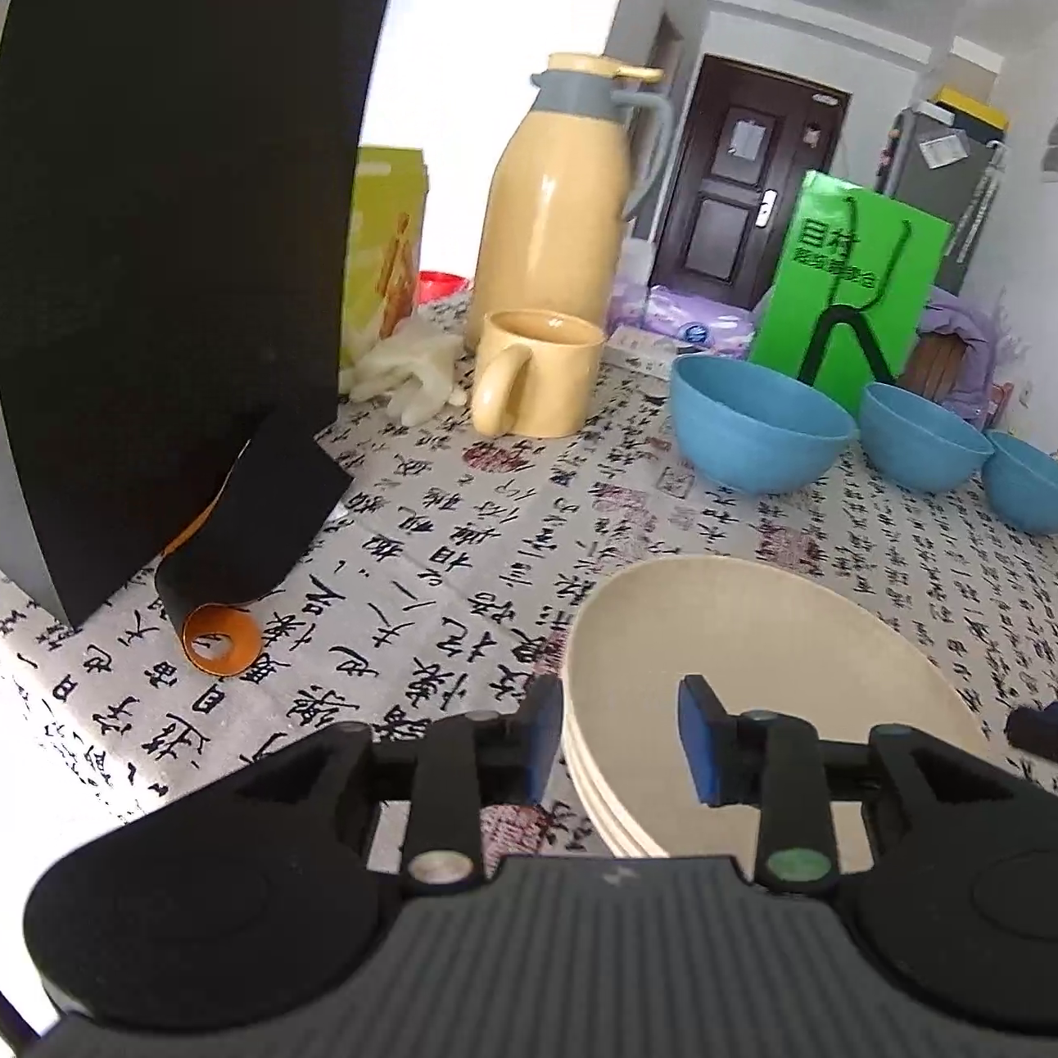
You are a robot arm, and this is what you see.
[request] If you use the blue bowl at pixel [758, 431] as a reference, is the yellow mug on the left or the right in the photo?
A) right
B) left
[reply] B)
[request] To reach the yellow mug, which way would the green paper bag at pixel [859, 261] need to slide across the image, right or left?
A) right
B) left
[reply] B)
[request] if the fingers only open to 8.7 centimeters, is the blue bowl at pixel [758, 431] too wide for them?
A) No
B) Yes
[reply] B)
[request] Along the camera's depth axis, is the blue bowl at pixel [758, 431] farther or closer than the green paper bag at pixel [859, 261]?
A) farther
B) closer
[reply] B)
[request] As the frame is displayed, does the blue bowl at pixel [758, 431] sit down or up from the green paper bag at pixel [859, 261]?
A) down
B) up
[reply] A)
